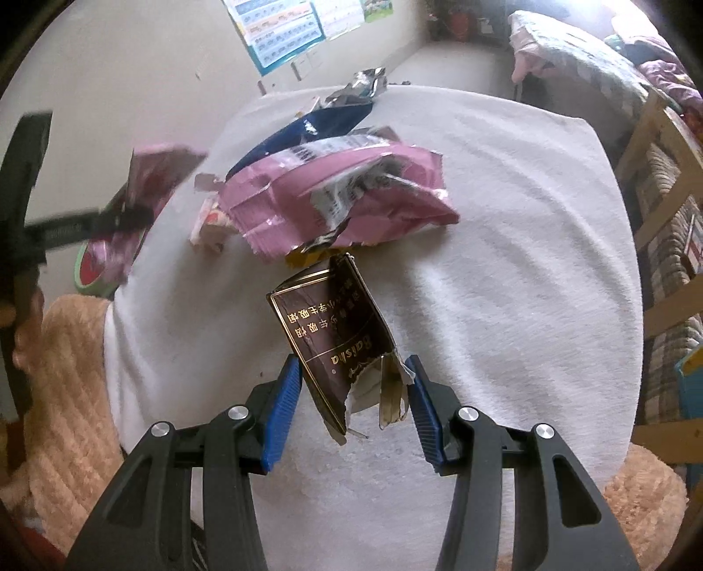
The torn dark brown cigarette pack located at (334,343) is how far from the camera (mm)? 122 millimeters
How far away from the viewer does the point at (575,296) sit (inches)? 5.6 inches
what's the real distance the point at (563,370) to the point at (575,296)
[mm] 55 millimeters
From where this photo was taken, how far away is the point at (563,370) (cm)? 12.8 centimeters
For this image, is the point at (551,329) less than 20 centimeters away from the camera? Yes
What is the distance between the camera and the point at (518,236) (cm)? 16.9 centimeters
